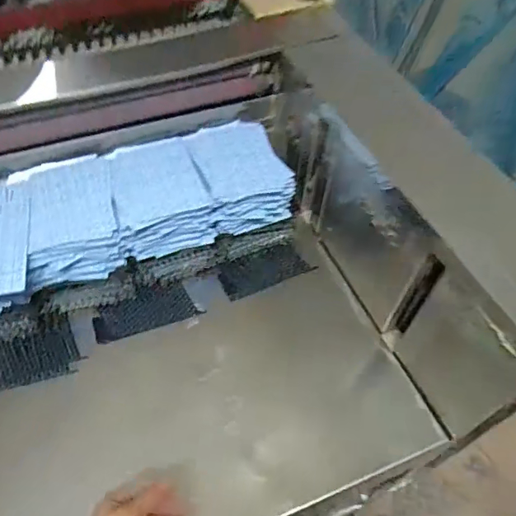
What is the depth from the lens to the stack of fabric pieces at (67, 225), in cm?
75.3
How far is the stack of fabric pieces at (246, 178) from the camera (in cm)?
81.6
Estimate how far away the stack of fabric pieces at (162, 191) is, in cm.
78.3
